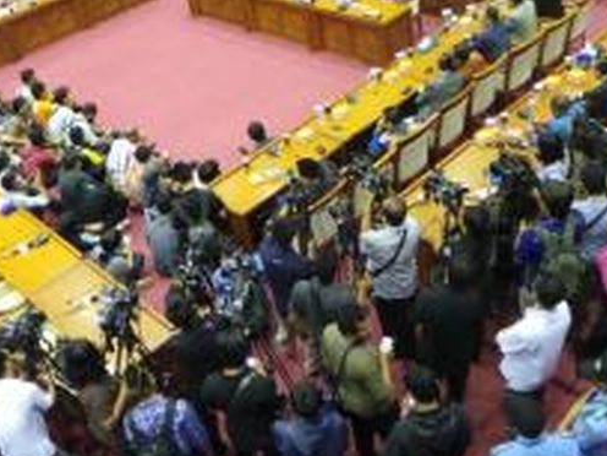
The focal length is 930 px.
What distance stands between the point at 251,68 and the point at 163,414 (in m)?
8.91

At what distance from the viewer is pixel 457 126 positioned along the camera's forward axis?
10.2 meters

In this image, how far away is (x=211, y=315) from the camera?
258 inches

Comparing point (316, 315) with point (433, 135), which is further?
point (433, 135)

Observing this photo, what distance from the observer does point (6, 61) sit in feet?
49.9

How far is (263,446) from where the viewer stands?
245 inches

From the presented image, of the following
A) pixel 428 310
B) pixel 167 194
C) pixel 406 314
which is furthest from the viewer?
pixel 167 194

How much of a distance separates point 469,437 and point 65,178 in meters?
5.73

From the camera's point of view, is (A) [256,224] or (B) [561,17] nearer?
(A) [256,224]

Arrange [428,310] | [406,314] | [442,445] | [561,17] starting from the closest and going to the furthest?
[442,445] → [428,310] → [406,314] → [561,17]

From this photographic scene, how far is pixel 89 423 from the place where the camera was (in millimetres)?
6290

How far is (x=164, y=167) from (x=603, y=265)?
4.85 m

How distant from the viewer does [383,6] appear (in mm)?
12997

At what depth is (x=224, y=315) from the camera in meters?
6.70

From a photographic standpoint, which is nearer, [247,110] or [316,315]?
[316,315]

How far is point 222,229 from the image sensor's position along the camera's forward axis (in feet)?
30.9

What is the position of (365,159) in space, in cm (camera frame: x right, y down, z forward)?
(61, -67, 907)

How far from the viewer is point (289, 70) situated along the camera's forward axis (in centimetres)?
1358

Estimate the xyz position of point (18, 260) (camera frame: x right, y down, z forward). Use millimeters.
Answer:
(-2752, 313, 8949)

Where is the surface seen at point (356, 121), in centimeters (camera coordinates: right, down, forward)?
(61, -121, 1057)

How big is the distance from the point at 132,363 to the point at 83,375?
0.43 meters

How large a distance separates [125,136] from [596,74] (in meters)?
5.35

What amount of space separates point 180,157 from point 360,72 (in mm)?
2964
